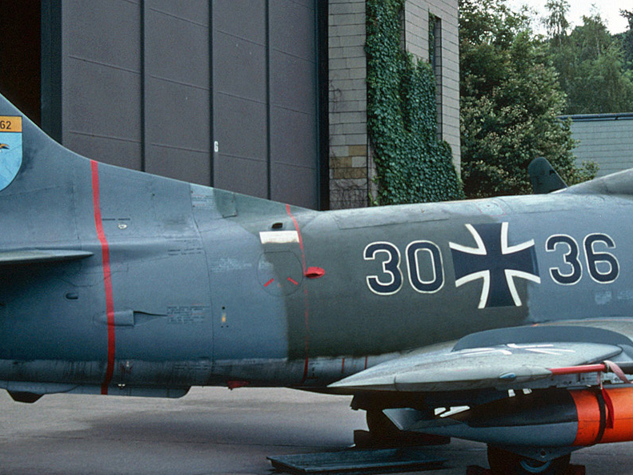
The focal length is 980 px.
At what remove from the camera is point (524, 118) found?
41.2 meters

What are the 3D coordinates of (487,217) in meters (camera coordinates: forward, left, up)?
(9.26, -1.63, 0.19)

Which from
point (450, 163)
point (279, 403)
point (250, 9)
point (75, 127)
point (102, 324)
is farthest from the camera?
point (450, 163)

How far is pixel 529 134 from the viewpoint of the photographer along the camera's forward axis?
40025mm

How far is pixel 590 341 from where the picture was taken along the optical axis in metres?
7.98

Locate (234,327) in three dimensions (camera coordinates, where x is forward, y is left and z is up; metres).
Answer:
(8.53, 0.70, -0.77)

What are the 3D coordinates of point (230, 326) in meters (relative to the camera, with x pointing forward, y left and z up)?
(8.53, 0.73, -0.76)

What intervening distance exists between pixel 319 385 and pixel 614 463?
2966 millimetres

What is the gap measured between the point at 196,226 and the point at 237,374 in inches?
53.2

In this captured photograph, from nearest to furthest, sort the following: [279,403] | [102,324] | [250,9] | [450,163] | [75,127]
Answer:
[102,324]
[279,403]
[75,127]
[250,9]
[450,163]

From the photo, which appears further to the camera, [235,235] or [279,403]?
[279,403]

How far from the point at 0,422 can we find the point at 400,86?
1851 centimetres

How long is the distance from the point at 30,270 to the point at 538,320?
444 cm

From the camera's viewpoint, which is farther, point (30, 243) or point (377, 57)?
point (377, 57)

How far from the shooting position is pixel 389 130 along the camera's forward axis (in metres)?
27.4

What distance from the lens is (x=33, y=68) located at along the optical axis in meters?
20.9

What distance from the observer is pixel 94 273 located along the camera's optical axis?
836 cm

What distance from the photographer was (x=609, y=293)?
9.14 meters

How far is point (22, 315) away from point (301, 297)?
2.29m

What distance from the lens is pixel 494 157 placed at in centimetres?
3992

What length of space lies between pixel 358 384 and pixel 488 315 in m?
2.29

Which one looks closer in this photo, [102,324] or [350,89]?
[102,324]

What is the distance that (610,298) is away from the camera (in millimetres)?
9142
